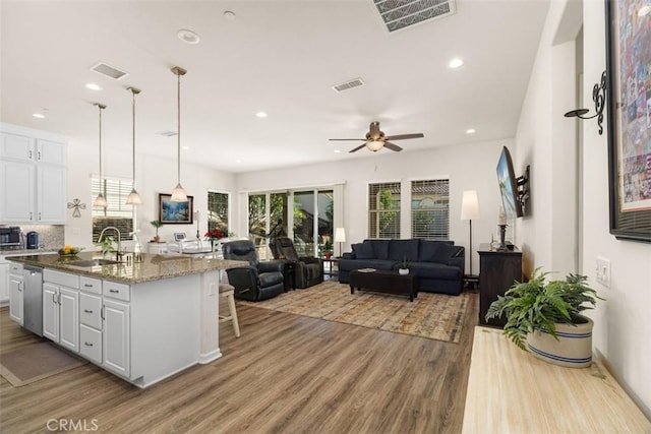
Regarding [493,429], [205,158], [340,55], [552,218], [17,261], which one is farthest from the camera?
[205,158]

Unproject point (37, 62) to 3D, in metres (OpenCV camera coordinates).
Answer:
(-2.98, -1.60, 3.05)

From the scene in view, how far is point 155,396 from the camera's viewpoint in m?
2.28

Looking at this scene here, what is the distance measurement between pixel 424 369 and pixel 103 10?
4.04 metres

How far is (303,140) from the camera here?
19.6ft

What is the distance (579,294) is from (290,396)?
201 cm

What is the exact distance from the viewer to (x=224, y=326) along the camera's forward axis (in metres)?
3.81

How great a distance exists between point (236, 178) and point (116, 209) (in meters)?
3.79

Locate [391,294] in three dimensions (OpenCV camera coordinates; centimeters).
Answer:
(121, 143, 545)

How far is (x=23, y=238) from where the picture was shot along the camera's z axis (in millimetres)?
5184

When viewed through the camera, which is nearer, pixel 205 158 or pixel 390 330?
pixel 390 330

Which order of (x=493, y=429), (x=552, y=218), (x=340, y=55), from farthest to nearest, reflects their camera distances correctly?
(x=340, y=55) → (x=552, y=218) → (x=493, y=429)

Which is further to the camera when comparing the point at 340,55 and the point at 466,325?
the point at 466,325

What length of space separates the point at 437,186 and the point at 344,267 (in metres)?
2.88

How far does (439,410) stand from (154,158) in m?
7.75

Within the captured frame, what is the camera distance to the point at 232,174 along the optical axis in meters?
9.70

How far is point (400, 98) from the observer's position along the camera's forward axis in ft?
13.0

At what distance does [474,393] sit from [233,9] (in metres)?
2.86

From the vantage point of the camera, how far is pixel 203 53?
2895 mm

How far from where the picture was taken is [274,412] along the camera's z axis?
211 cm

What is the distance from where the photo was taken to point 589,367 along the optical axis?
1150mm

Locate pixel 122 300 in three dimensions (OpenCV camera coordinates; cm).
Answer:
(-163, 67, 238)

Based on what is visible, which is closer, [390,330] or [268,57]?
[268,57]
